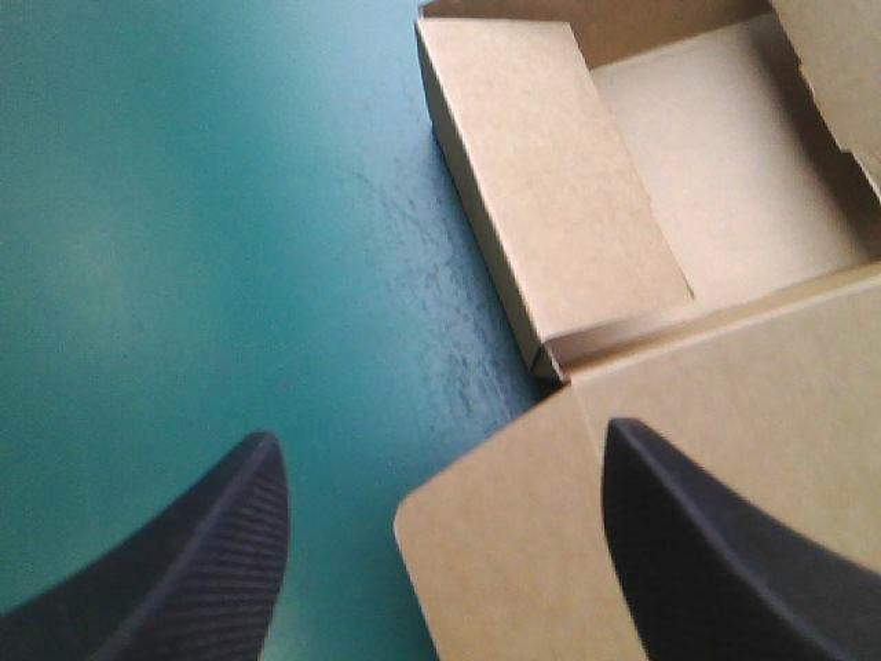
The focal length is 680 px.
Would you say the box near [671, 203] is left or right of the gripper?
The answer is right.
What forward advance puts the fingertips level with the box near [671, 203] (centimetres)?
That'd be 31 centimetres.
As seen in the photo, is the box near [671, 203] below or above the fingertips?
The box near [671, 203] appears above the fingertips in the photo.
